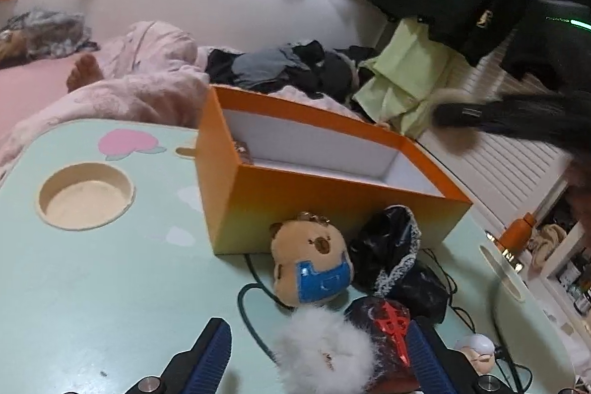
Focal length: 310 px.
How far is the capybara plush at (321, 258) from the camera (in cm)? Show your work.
True size ≈ 4.6 cm
Edge pixels: (273, 262), (349, 257)
Size in pixels = sqrt((349 - 273)^2 + (262 - 257)^2) = 76 px
Depth = focal length * true size / size in pixels = 310 * 4.6 / 76 = 18.8 cm
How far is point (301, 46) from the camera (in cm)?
104.1
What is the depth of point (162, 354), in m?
0.126
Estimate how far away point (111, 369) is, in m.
0.107
